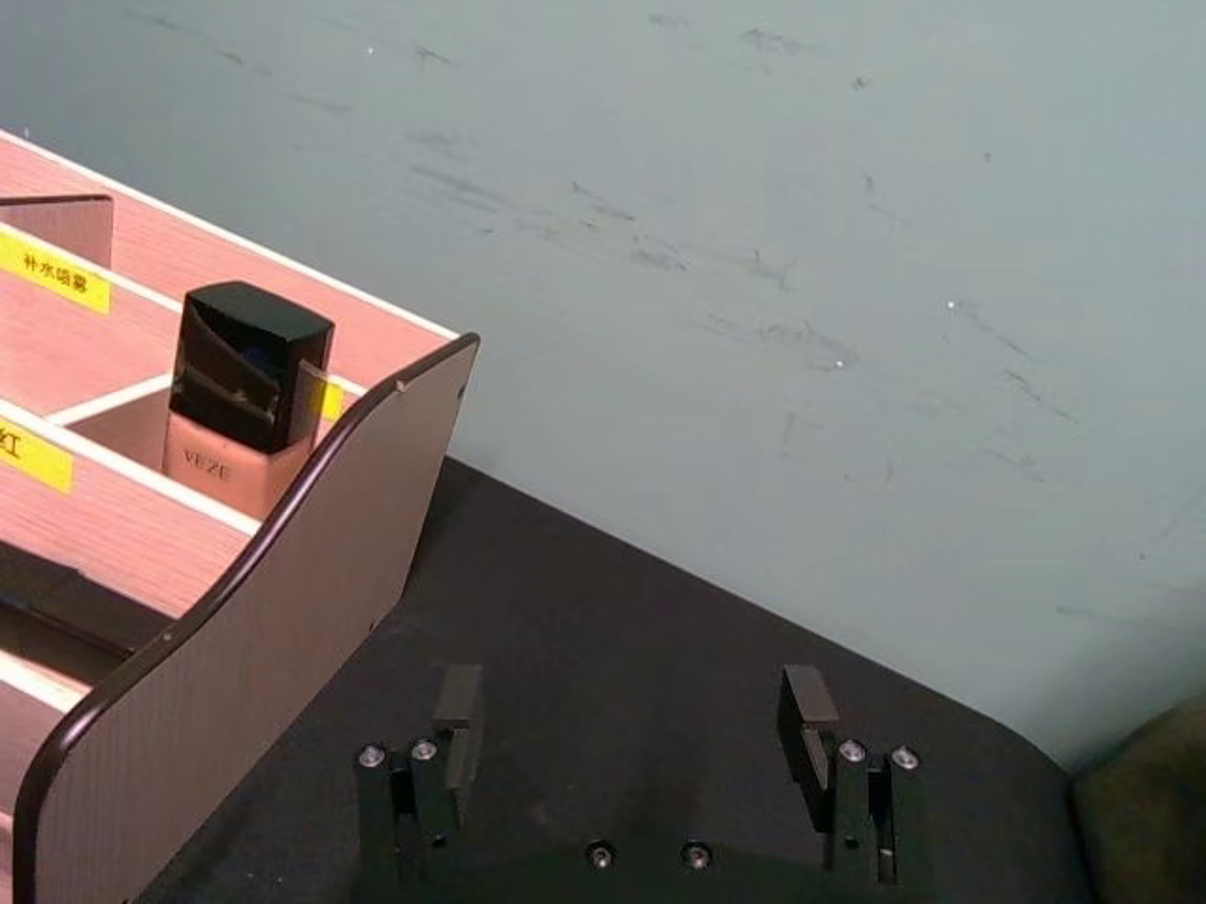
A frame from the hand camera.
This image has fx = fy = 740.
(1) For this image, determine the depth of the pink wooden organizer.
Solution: 16.4 cm
